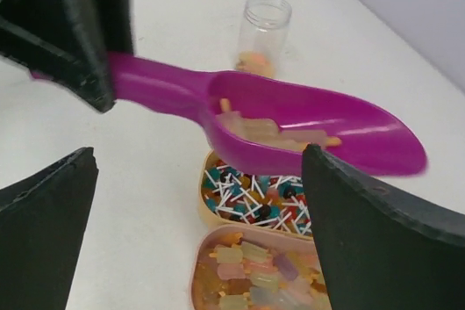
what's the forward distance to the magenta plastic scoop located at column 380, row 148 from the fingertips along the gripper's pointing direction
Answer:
Roughly 3 cm ahead of the tips.
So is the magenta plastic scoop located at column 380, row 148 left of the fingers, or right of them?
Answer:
Right for the magenta plastic scoop located at column 380, row 148.
